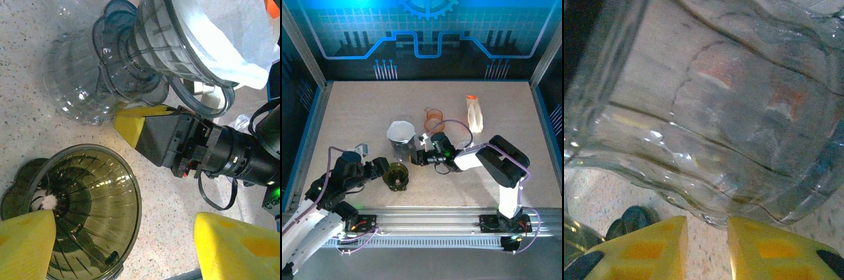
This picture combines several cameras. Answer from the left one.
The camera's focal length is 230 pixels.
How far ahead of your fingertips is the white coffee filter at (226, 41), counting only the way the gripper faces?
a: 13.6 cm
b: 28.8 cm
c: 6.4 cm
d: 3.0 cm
c: 6.4 cm
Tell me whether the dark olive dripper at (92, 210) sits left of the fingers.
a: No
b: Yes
b: Yes
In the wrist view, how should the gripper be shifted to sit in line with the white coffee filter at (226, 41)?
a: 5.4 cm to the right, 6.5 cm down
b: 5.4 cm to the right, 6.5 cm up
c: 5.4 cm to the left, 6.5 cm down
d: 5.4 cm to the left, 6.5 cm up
b: 5.4 cm to the right, 6.5 cm up
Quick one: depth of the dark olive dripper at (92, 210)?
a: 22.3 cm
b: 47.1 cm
a: 22.3 cm
